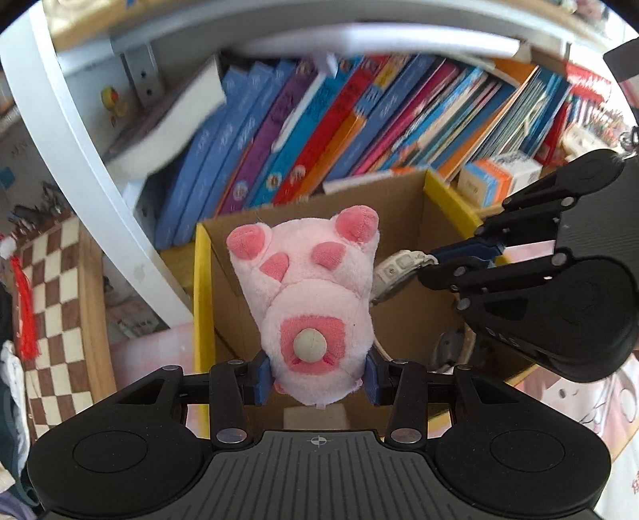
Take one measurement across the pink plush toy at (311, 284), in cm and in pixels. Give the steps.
Real size ≈ 9.1 cm
Edge pixels: (300, 219), (331, 402)
Apparent size = sqrt((331 - 300)^2 + (402 - 219)^2) = 186 px
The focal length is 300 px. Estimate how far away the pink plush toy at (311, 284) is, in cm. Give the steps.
Distance = focal length * real size / apparent size = 300 * 9.1 / 186 = 14.7 cm
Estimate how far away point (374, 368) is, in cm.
10.8
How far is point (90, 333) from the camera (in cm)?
22.6
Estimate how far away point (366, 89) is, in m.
0.27
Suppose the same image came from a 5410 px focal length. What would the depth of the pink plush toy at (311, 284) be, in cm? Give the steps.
Distance = focal length * real size / apparent size = 5410 * 9.1 / 186 = 264.7 cm
